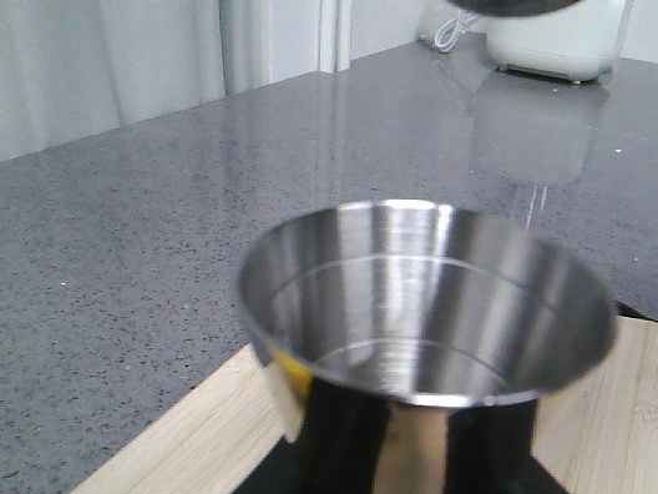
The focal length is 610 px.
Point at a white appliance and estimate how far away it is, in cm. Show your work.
Location: (575, 43)
Opposite edges: (486, 41), (622, 41)
Span in the image = 622 - 486 = 136 px
Physical span ~ 20.5 cm
Distance from the camera = focal length * physical span / span in the image = 610 * 20.5 / 136 = 91.9 cm
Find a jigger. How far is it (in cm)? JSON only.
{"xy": [416, 321], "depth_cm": 10.0}
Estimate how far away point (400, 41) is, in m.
1.090
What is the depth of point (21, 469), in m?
0.244
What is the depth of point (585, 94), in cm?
91.6
